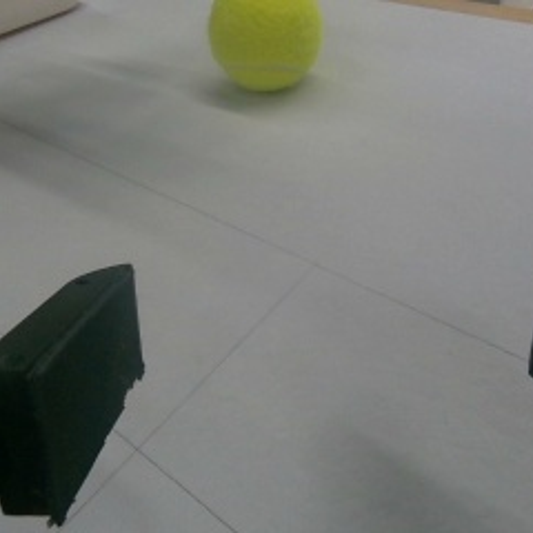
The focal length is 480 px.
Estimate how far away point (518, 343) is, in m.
0.16
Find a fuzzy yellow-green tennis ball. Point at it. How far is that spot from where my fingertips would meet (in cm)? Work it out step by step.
Where the fingertips would meet: pixel (327, 303), depth ≈ 11.2 cm
Fuzzy yellow-green tennis ball: pixel (265, 32), depth ≈ 25.9 cm
Forward = object depth − fingertip depth = 25.9 − 11.2 = 14.7 cm
Right of the fingertips ≈ -2.2 cm
Down from the fingertips ≈ -13.5 cm
Straight-line distance = √(forward² + right² + down²) = √(14.7² + (-2.2)² + (-13.5)²) = 20.1 cm
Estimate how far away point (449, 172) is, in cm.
23.2
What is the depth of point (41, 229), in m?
0.22
